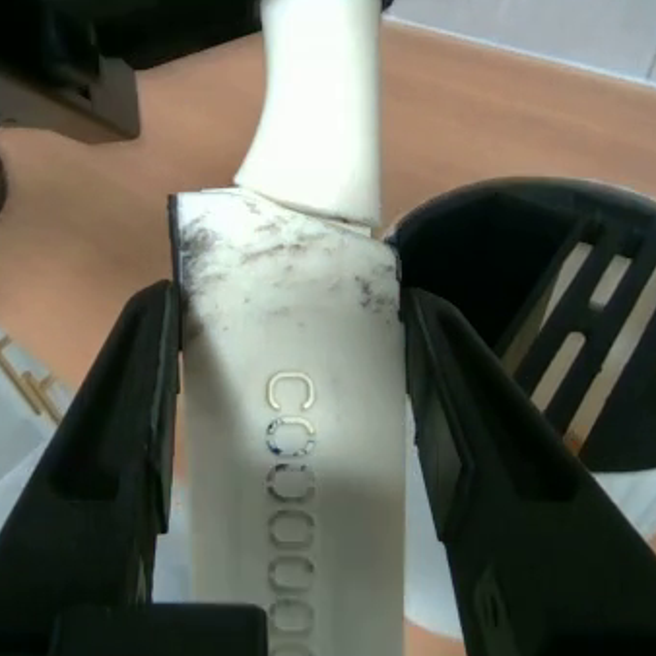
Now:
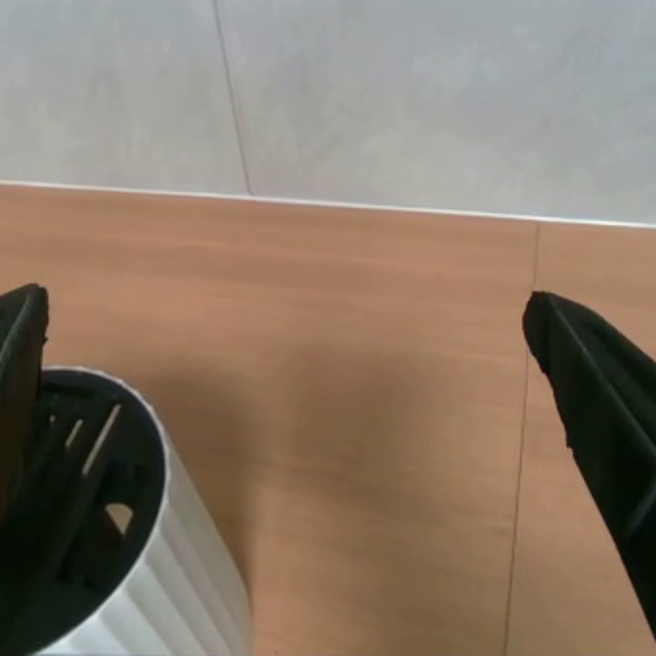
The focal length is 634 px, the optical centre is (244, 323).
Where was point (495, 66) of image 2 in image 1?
out of view
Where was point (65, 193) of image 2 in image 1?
[404, 41]
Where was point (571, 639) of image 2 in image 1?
out of view
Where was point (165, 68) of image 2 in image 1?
out of view
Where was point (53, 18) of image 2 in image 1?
out of view
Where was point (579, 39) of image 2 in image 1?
out of view
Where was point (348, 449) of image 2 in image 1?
out of view
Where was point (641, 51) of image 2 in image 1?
out of view
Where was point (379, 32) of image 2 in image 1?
out of view
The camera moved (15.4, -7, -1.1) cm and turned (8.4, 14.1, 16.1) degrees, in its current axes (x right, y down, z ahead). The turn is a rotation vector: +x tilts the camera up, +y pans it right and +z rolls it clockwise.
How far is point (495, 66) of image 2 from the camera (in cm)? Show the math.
In image 1: out of view, so can't triangulate
Estimated depth ≈ 54.0 cm
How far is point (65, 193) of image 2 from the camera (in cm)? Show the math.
In image 1: (404, 41)
Lens distortion: small
With the camera's turn undone = (404, 41) rotated by (-8.4, -14.1, -16.1) degrees = (177, 140)
Shift in x = 177 - 65 = 112 px
Pixels from centre = 177 - 244 = -67 px
Depth = (focal length * move right - pixels from centre * move ahead) / shift = (634 * 15.4 - (-67) * (-1.1)) / 112 = (9763.6 - 73.7) / 112 = 9689.9 / 112 = 86.5 cm
